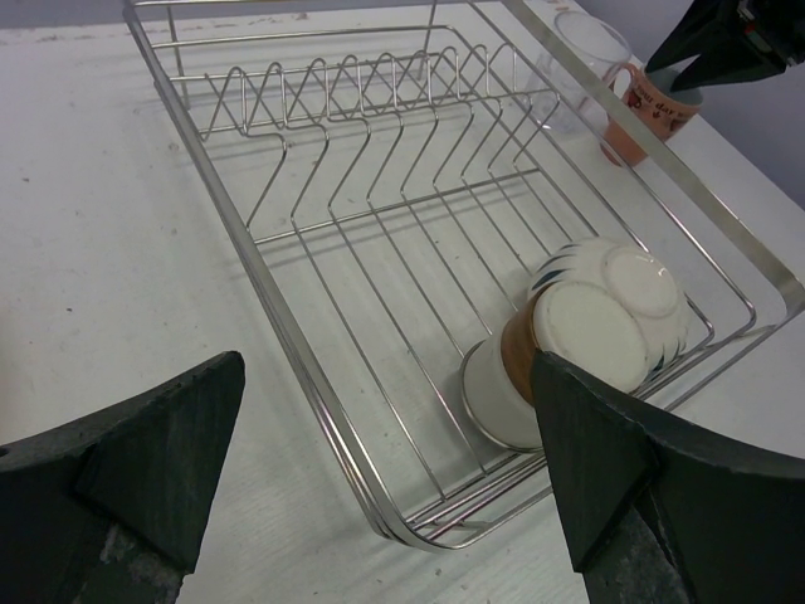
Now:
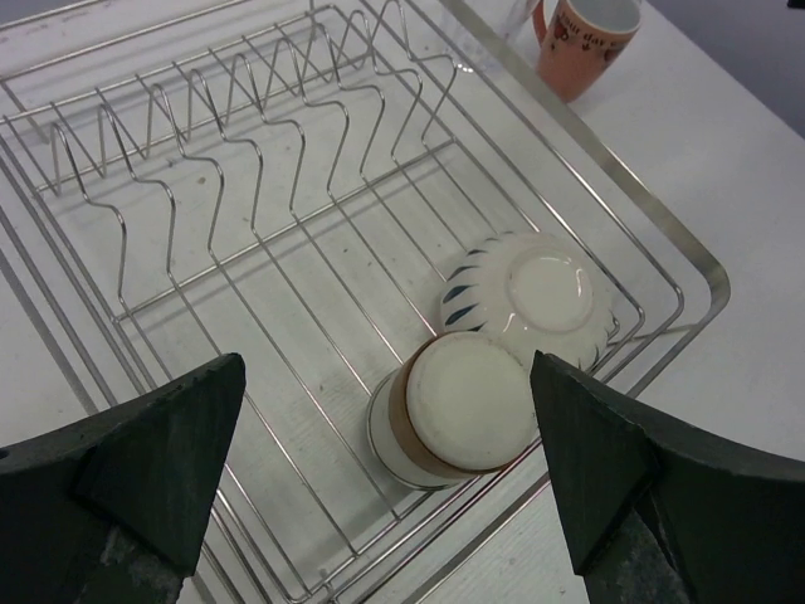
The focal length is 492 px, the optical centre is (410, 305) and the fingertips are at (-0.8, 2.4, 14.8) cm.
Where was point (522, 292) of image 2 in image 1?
[618, 276]
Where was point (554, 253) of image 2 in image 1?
[643, 252]
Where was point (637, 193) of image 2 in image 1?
[719, 215]
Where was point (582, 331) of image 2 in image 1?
[669, 320]
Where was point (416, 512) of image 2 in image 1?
[500, 470]
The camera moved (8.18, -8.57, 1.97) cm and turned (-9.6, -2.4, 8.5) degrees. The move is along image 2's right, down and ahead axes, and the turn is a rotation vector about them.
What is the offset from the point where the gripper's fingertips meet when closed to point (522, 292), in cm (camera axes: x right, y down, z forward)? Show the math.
Same point in image 1: (618, 276)
Lens distortion: small
Without the rotation = (618, 276) rotated by (9.6, 2.4, -8.5) degrees = (636, 157)
Disparity in y = 157 - 292 = -135 px
Pixels from centre = 157 - 305 = -148 px
Depth = (focal length * move down - pixels from centre * move ahead) / disparity = (492 * (-8.57) - (-148) * 1.97) / (-135) = (-4216.44 - (-291.56)) / (-135) = -3924.88 / (-135) = 29.1 cm
Right of the camera = (x - centre x) * depth / focal length = (522 - 410) * 29.1 / 492 = 6.6 cm
Down from the camera = (y - centre y) * depth / focal length = (292 - 305) * 29.1 / 492 = -0.8 cm
From the fingertips = (right, down, depth) - fingertips = (6.6, -0.8, 29.1) - (-0.8, 2.4, 14.8) = (7.4, -3.2, 14.3) cm
Between the fingers? no
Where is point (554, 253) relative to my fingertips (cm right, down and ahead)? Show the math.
Same point in image 1: (643, 252)
Lens distortion: small
Without the rotation = (643, 252) rotated by (9.6, 2.4, -8.5) degrees = (661, 126)
Disparity in y = 126 - 253 = -127 px
Pixels from centre = 126 - 305 = -179 px
Depth = (focal length * move down - pixels from centre * move ahead) / disparity = (492 * (-8.57) - (-179) * 1.97) / (-127) = (-4216.44 - (-352.63)) / (-127) = -3863.81 / (-127) = 30.4 cm
Right of the camera = (x - centre x) * depth / focal length = (554 - 410) * 30.4 / 492 = 8.9 cm
Down from the camera = (y - centre y) * depth / focal length = (253 - 305) * 30.4 / 492 = -3.2 cm
From the fingertips = (right, down, depth) - fingertips = (8.9, -3.2, 30.4) - (-0.8, 2.4, 14.8) = (9.7, -5.6, 15.6) cm
Between the fingers? no
